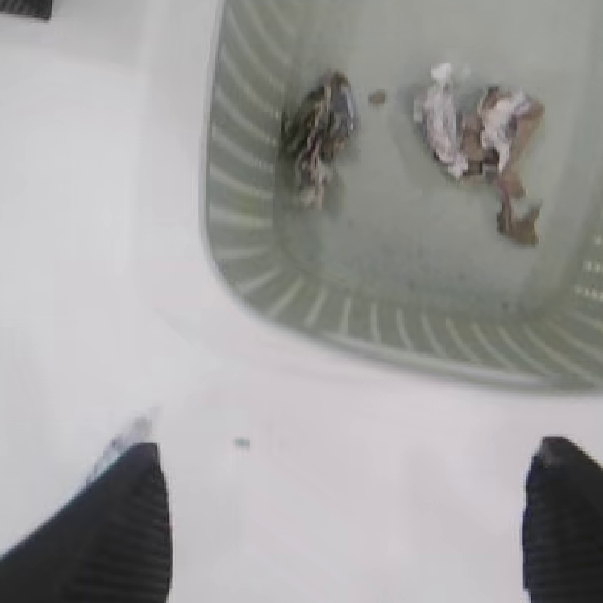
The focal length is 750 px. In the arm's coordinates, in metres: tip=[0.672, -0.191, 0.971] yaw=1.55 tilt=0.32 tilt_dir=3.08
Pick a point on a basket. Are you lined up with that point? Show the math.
Basket: pixel (243, 195)
Going straight down, the gripper lands at: (333, 363)
Offset right in the image ≈ -0.028 m
Offset up in the image ≈ 0.047 m
Image right, in the arm's axes = (cos(yaw), sin(yaw)) = (cos(1.55), sin(1.55)) = (0.021, 1.000)
Image up, in the arm's axes = (-sin(yaw), cos(yaw)) = (-1.000, 0.021)
Move = offset right × image right + offset up × image up = -0.028 × (0.021, 1.000) + 0.047 × (-1.000, 0.021) = (-0.048, -0.027) m
New position = tip + move = (0.672, -0.191) + (-0.048, -0.027) = (0.624, -0.218) m
Length of the move = √((-0.048)² + (-0.027)²) = 0.055 m
Lined up (within 0.02 m)? 0.055 ≥ 0.02, so no
